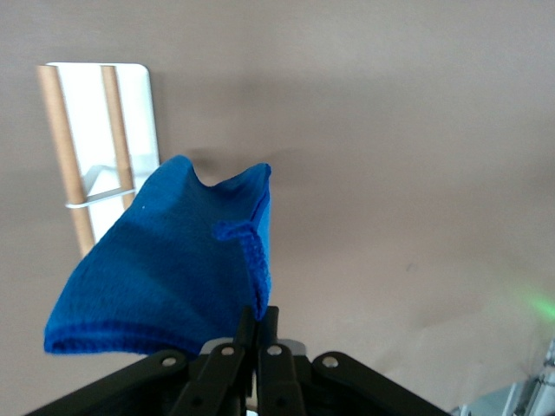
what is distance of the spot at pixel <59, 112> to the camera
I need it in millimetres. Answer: 279
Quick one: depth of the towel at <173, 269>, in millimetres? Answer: 170
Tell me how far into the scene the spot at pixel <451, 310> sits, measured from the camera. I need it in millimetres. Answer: 767
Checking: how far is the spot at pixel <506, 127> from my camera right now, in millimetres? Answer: 615
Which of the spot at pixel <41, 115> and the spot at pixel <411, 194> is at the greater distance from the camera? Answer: spot at pixel <411, 194>
